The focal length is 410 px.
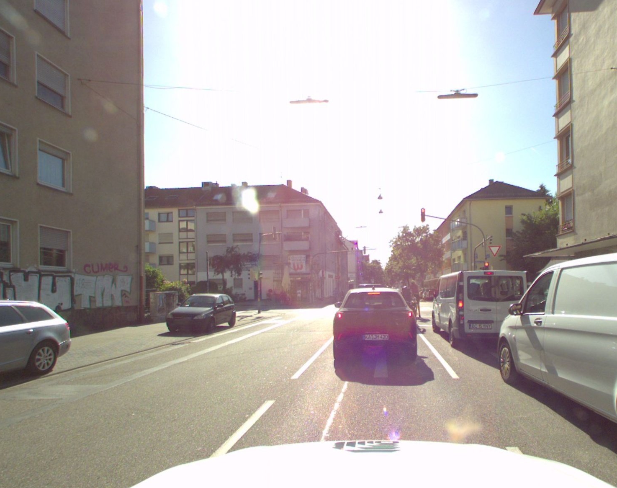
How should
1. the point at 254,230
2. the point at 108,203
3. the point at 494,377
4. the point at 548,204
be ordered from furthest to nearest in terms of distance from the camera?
the point at 254,230 > the point at 548,204 > the point at 108,203 > the point at 494,377

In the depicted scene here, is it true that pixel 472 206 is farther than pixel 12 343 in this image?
Yes

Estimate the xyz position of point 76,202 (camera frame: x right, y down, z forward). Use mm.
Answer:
(-8216, -1370, 16164)

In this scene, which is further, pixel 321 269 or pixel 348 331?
pixel 321 269

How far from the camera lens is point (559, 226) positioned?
17464 mm

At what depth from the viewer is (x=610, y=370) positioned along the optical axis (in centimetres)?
322

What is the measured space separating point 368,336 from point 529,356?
3429 mm

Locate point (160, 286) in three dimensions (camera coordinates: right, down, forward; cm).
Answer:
(-793, 240, 2352)

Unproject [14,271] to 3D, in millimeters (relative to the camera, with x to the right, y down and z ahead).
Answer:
(-8675, 913, 13451)

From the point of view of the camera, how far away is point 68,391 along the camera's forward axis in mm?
6984

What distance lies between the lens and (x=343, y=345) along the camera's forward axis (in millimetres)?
8129

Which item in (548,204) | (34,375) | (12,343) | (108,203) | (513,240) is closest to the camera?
(12,343)

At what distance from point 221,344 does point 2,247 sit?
7.69 metres

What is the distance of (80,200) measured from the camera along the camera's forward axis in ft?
53.7

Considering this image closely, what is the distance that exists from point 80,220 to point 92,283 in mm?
2356

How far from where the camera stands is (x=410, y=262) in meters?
59.8

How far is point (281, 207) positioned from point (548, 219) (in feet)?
103

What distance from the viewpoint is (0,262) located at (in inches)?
518

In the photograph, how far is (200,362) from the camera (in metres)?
8.99

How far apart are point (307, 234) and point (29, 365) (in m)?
44.5

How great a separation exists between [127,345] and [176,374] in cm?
536

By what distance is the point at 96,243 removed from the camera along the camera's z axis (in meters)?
17.0

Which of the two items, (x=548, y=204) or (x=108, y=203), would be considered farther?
(x=548, y=204)
